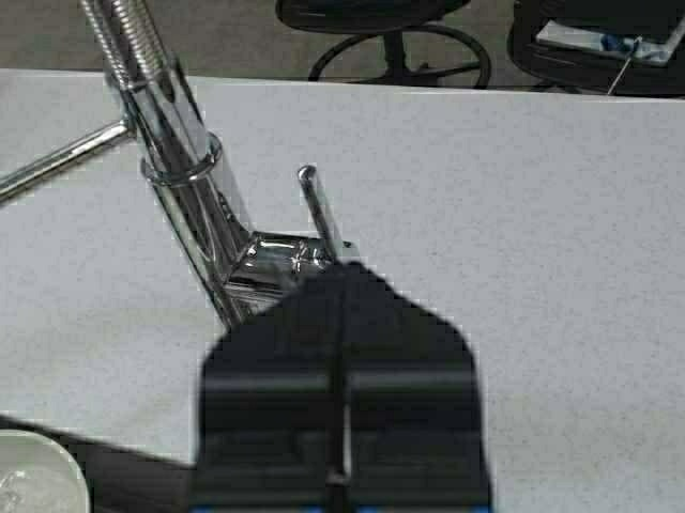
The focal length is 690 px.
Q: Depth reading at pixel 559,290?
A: 552 millimetres.
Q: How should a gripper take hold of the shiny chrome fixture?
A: Grip it firmly around its main tube, since the polished metal may be slippery.
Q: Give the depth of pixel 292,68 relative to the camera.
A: 2244 millimetres.
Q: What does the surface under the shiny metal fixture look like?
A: It is a pale, light grey tabletop with fine speckles.
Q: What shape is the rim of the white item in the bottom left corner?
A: Its rim is round, though only part of it is in view.
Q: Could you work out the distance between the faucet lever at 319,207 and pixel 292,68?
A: 2026 millimetres.
